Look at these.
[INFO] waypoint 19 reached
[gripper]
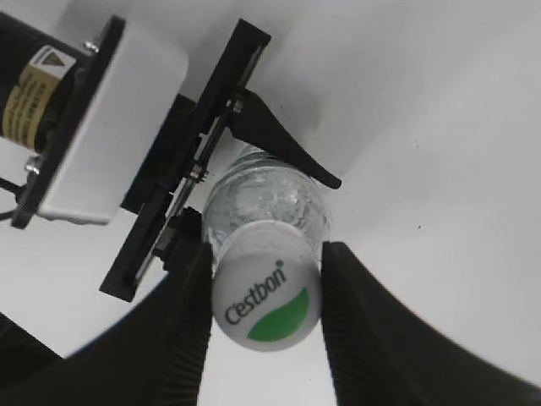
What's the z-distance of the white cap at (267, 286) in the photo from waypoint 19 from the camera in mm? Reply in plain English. 117 mm from the camera.
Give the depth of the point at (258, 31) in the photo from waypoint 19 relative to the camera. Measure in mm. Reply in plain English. It's roughly 227 mm from the lens.
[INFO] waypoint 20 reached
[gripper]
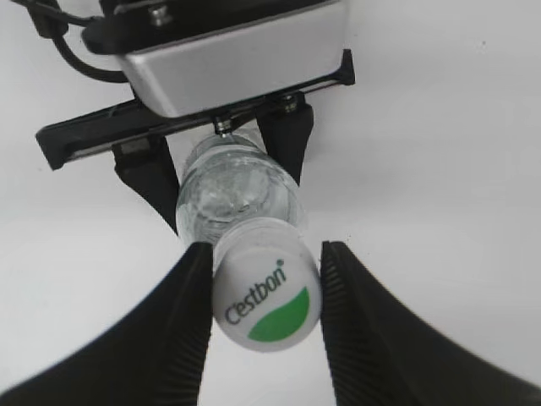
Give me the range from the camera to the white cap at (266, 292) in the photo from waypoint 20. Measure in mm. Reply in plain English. Estimated at 115 mm.
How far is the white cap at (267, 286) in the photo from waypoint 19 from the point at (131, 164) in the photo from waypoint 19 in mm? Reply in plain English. Approximately 67 mm.
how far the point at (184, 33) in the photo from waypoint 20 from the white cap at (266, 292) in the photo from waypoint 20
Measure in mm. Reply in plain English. Straight line: 81 mm.
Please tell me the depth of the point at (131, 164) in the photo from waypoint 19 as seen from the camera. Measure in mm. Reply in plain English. The point at (131, 164) in the photo from waypoint 19 sits about 146 mm away.
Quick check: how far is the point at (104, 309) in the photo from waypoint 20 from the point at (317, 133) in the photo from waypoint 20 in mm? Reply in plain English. roughly 206 mm
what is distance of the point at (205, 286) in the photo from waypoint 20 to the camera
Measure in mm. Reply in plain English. Approximately 105 mm.
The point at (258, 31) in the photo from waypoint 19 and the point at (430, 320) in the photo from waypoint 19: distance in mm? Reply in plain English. I'd say 245 mm.
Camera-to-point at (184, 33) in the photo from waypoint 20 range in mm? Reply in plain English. The point at (184, 33) in the photo from waypoint 20 sits about 127 mm away.
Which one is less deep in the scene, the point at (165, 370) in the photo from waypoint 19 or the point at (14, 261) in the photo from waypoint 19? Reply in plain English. Going with the point at (165, 370) in the photo from waypoint 19.
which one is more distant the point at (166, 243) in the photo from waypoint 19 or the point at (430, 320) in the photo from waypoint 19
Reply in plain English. the point at (430, 320) in the photo from waypoint 19
